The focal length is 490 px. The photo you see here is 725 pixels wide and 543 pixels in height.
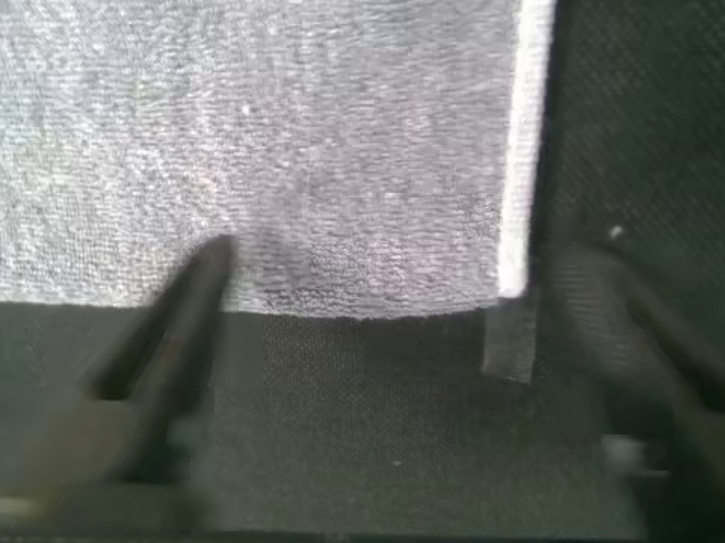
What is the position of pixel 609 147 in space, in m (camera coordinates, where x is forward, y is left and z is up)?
(0.114, -0.057, 0.029)

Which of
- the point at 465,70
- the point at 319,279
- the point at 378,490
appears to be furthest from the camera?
the point at 378,490

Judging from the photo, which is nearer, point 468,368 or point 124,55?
point 124,55

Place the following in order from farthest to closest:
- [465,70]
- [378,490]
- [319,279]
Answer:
[378,490] > [319,279] > [465,70]

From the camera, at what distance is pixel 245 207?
0.132 m

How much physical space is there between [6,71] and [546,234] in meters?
0.147

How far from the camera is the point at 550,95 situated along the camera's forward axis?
4.41 inches

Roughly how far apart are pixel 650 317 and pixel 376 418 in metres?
0.090

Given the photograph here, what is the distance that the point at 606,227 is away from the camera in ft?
0.398

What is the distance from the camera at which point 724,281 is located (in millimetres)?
121

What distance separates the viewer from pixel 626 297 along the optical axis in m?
0.101

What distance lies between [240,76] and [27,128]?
0.065 m

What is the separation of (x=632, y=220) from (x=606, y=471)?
0.080 m

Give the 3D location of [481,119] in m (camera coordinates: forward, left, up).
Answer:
(0.113, -0.027, 0.035)

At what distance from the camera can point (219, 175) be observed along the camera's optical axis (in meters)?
0.130

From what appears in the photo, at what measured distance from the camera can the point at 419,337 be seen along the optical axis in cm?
14.3

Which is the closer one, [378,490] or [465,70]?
[465,70]

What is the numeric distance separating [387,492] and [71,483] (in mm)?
127

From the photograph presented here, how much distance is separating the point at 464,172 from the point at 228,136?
0.060 m

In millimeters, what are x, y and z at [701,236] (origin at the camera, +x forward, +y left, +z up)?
(118, -82, 9)

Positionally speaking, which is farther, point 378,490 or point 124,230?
point 378,490

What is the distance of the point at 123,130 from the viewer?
12.9 cm

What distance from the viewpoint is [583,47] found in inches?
4.22
